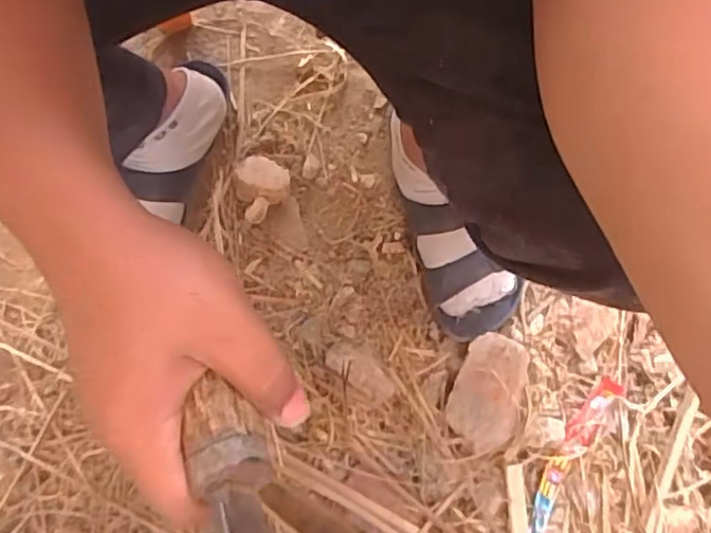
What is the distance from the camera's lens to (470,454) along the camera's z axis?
659 mm

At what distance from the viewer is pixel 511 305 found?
704 mm

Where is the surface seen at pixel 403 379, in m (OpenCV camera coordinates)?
(0.048, 0.108, 0.666)

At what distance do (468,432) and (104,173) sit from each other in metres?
0.468

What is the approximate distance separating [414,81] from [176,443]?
222mm

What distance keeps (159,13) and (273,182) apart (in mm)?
269

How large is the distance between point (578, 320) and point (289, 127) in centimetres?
37.4

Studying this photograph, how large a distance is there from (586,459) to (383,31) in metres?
0.511

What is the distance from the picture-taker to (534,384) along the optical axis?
691 millimetres

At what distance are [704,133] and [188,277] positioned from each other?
0.615 ft

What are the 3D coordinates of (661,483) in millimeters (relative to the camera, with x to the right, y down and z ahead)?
(312, 218, 693)

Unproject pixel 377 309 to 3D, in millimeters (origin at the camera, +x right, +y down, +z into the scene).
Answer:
(23, 42, 702)

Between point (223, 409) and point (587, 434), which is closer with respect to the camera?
point (223, 409)

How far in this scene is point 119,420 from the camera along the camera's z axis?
26.1 cm

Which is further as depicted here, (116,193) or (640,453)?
(640,453)

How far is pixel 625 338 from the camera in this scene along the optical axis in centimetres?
70.5

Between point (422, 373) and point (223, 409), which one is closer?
point (223, 409)

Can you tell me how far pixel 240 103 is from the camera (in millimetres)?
729

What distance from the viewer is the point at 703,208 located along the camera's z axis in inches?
7.03

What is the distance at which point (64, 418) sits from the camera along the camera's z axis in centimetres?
68.9

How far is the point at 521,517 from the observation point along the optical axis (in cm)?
67.2
